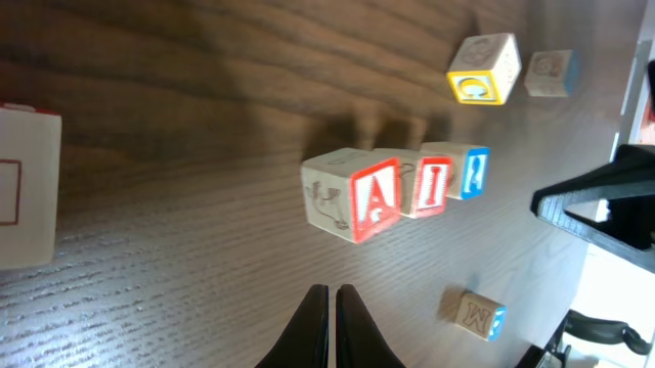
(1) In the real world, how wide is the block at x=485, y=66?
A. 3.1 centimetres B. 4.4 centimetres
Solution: B. 4.4 centimetres
